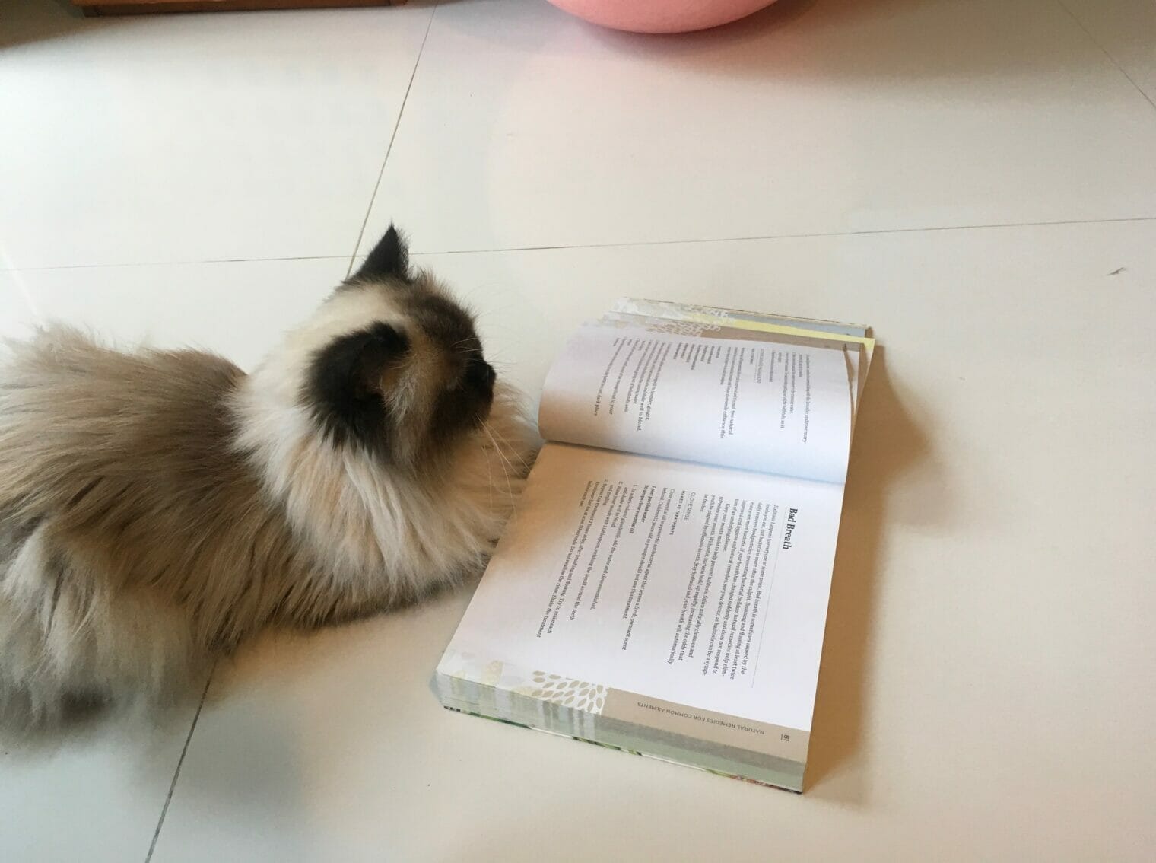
> Guess the length of the book page at pixel (662, 583). In cm, please.
22.2
> What would you say the width of the book page at pixel (662, 583) is (cm)?
15.3
> Work out how far the book page at pixel (662, 583) is from the camera's viewpoint. In cm, please.
67.2
